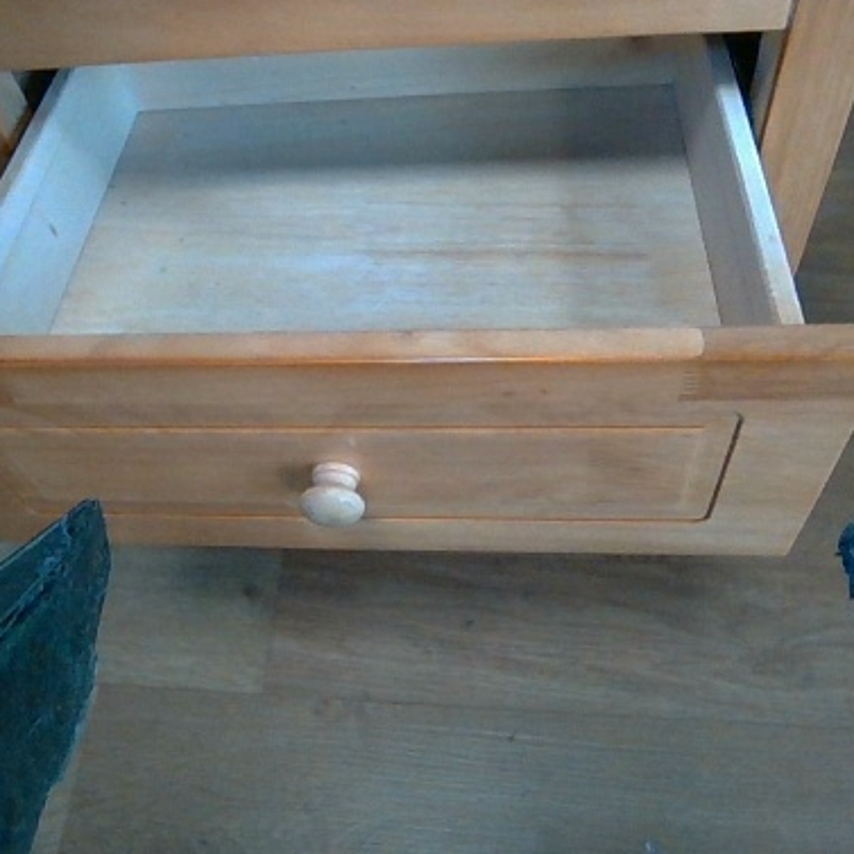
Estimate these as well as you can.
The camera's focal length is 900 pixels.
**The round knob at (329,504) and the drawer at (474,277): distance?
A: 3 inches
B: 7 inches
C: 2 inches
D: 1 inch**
B

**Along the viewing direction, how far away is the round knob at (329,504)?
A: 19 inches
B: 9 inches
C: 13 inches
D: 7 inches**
C

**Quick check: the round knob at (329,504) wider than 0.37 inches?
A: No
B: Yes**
B

